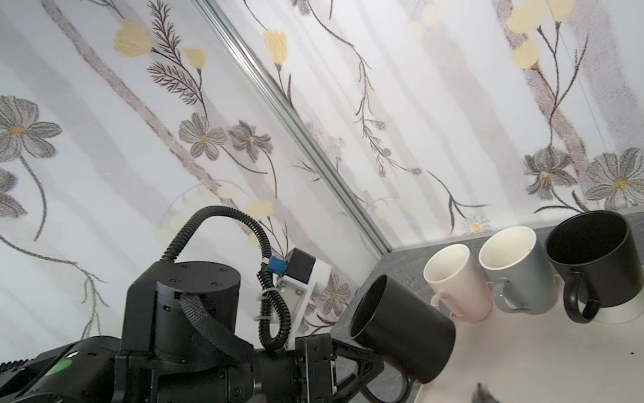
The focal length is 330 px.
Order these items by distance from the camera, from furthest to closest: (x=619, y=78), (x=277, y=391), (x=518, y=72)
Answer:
(x=518, y=72) → (x=619, y=78) → (x=277, y=391)

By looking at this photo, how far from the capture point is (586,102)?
45.7 cm

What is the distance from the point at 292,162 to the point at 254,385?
0.64 meters

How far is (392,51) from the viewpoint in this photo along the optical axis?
2.091ft

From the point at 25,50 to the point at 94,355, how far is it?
2.012 feet

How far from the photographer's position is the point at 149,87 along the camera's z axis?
2.441 feet

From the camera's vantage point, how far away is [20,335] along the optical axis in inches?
22.95

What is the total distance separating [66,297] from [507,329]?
73.1 centimetres

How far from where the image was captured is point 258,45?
0.88 metres

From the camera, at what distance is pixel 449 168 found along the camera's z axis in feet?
2.23

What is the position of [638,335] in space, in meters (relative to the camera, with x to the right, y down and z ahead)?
(0.351, 0.139, 0.312)

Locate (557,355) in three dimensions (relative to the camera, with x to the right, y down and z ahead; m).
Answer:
(0.292, 0.178, 0.360)

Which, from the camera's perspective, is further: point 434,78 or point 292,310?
point 434,78

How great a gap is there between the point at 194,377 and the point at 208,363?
0.061 feet

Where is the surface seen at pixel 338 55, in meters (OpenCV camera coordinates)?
(0.041, -0.288, 0.730)

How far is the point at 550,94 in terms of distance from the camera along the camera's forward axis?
0.49m

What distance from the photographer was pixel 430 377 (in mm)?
335

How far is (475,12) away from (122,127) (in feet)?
2.19

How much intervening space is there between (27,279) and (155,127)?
326 millimetres

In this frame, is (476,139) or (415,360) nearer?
(415,360)

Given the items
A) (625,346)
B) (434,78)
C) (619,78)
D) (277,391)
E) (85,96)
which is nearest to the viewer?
(277,391)

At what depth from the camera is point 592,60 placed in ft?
1.41
